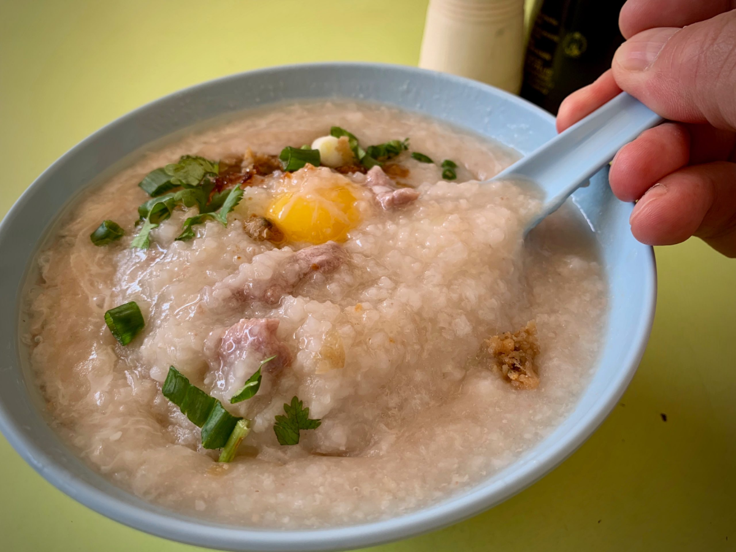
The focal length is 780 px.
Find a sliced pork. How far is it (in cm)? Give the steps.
Position in the image: (389, 190)
Opposite edges: (365, 174), (408, 203)
Span in the image = sqrt((408 - 365)**2 + (203 - 174)**2) = 52 px
Real span ~ 1.6 cm
Depth = focal length * real span / span in the image = 780 * 1.6 / 52 = 24.0 cm
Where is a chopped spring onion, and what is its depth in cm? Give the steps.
Position in the image: (200, 410)
Opposite edges: (167, 375), (233, 453)
Span in the image = sqrt((233 - 167)**2 + (453 - 375)**2) = 102 px
Real span ~ 2.5 cm
Depth = focal length * real span / span in the image = 780 * 2.5 / 102 = 19.1 cm
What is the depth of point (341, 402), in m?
0.194
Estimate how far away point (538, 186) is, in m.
0.240
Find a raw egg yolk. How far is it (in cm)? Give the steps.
Position in the image: (316, 211)
Opposite edges: (270, 216), (357, 207)
Span in the image = sqrt((357 - 270)**2 + (216 - 207)**2) = 87 px
Real span ~ 2.6 cm
Depth = focal length * real span / span in the image = 780 * 2.6 / 87 = 23.3 cm
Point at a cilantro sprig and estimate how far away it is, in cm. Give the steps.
Position in the image: (186, 196)
Opposite edges: (139, 216), (239, 186)
Span in the image = sqrt((239 - 139)**2 + (216 - 186)**2) = 104 px
Real span ~ 3.2 cm
Depth = focal length * real span / span in the image = 780 * 3.2 / 104 = 24.0 cm
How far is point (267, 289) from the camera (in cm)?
20.9
